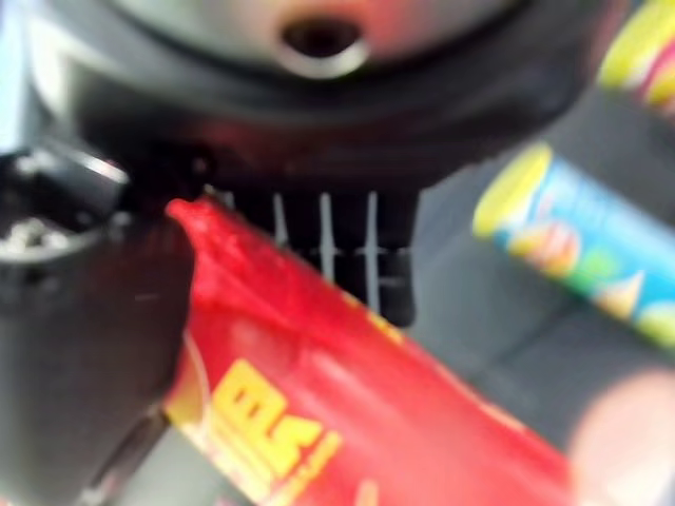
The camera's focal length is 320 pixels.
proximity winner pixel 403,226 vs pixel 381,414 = pixel 381,414
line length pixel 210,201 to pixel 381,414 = 2.9 inches
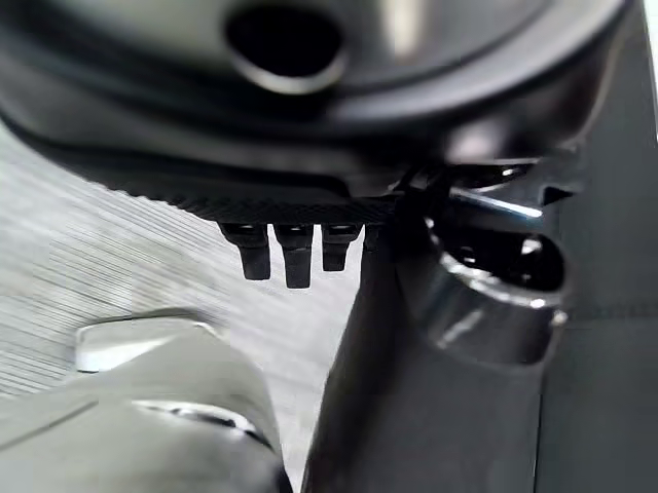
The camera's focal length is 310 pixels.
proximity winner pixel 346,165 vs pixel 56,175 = pixel 346,165
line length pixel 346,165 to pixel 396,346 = 1.7 inches
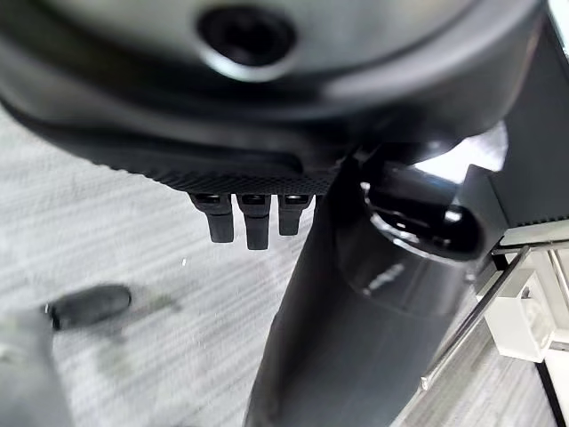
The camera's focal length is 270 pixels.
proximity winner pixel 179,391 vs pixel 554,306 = pixel 179,391
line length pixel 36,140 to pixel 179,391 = 22.0 inches
